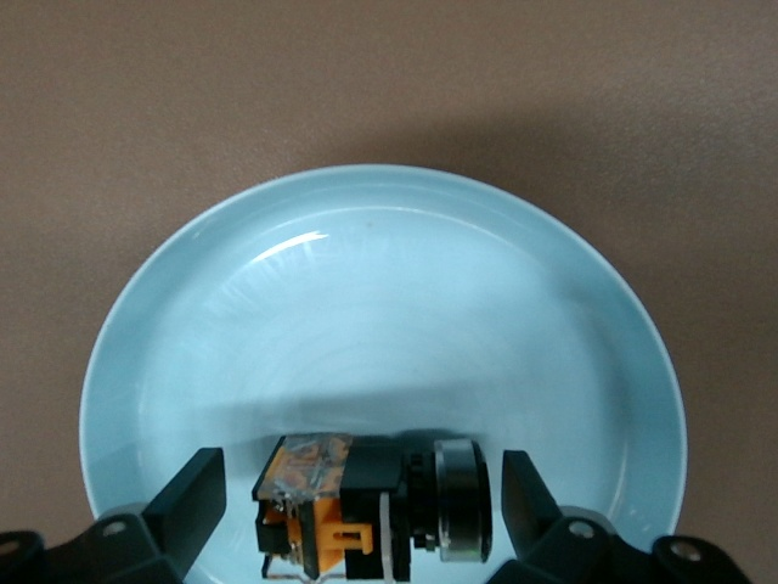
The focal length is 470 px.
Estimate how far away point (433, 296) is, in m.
0.146
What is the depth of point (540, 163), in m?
0.141
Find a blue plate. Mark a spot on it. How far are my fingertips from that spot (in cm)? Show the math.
Where the fingertips would meet: pixel (363, 475), depth ≈ 16.4 cm
Blue plate: pixel (344, 298), depth ≈ 14.8 cm
Forward = object depth − fingertip depth = 14.8 − 16.4 = -1.6 cm
Right of the fingertips ≈ -0.5 cm
Down from the fingertips ≈ -6.2 cm
Distance = √(forward² + right² + down²) = √((-1.6)² + (-0.5)² + (-6.2)²) = 6.4 cm
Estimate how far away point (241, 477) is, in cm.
16.3
